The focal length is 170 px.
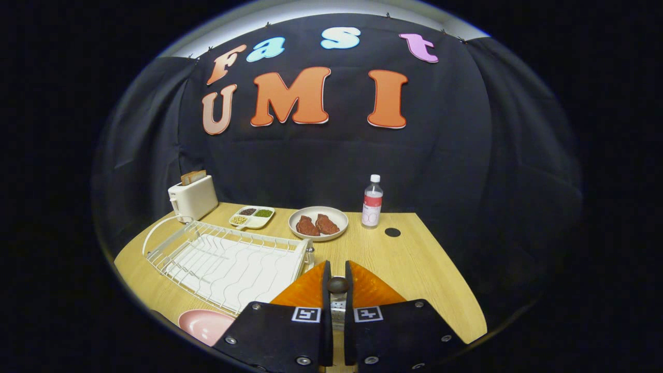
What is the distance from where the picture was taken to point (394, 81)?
48.5 cm

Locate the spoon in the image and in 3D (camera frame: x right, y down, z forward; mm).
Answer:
(338, 285), at (2, 71, 98)

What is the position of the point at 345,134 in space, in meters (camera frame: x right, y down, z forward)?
(0.034, -0.254, 0.602)

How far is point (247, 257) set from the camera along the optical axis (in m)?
0.360

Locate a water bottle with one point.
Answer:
(372, 202)

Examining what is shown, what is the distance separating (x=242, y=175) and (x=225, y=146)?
0.202 metres

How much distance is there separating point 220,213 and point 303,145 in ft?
1.571

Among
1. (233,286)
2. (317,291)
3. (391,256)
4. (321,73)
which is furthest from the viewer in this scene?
(321,73)

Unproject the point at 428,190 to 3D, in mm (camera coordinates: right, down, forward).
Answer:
(389, -12, 641)

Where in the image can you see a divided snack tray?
[252, 216]

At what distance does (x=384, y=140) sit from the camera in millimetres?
592

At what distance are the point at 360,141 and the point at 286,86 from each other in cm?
41.0

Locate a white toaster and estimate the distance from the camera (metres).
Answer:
[193, 198], 0.473 metres

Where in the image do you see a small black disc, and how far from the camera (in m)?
[393,232], 0.506 m

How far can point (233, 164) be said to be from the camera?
71.7 centimetres

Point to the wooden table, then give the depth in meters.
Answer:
(425, 280), 0.303 meters

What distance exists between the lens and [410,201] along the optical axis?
673mm

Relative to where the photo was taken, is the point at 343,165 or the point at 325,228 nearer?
the point at 325,228

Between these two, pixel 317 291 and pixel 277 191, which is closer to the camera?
pixel 317 291

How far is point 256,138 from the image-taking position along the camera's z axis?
651mm

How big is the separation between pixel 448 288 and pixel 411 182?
0.485 m

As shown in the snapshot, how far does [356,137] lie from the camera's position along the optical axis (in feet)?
1.973

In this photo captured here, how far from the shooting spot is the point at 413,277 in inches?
12.42
